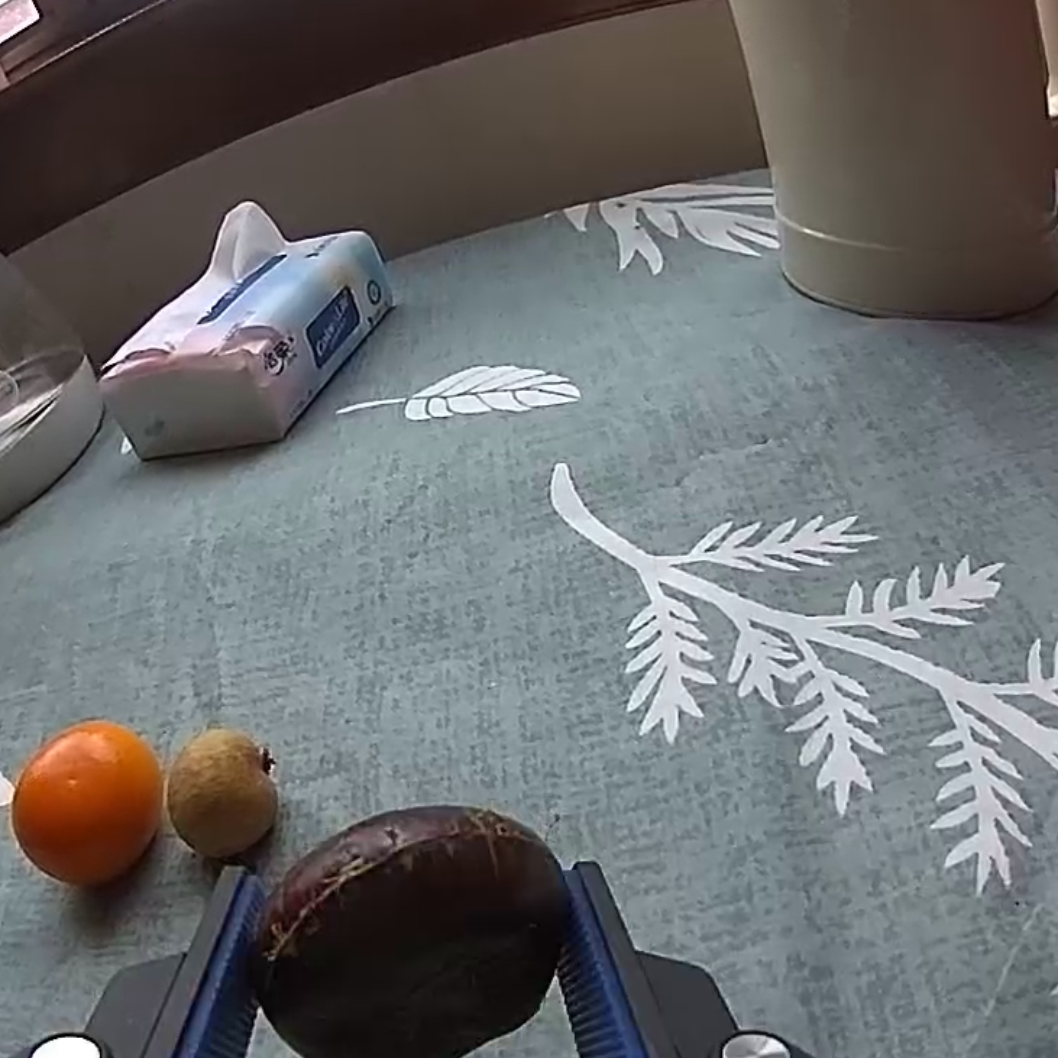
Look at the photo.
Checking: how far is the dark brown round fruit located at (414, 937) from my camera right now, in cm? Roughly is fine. 10 centimetres
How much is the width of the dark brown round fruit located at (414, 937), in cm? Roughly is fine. 4 centimetres
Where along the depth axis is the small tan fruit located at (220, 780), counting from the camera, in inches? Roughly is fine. 8 inches
